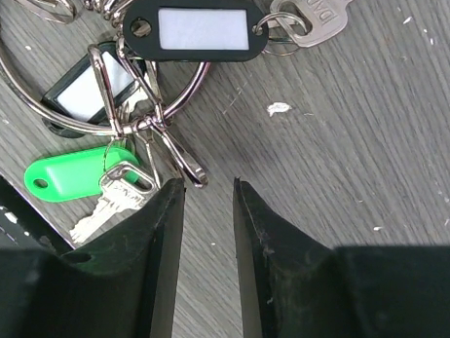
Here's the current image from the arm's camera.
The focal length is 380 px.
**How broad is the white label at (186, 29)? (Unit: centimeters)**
1.4 centimetres

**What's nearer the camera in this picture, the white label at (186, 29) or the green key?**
the white label

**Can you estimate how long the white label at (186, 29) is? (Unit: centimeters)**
3.0 centimetres

